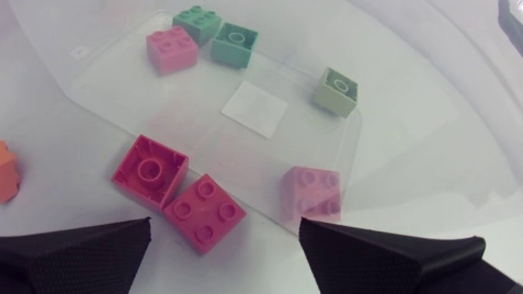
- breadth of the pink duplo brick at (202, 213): 0.03 metres.
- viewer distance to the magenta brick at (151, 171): 0.14 metres.
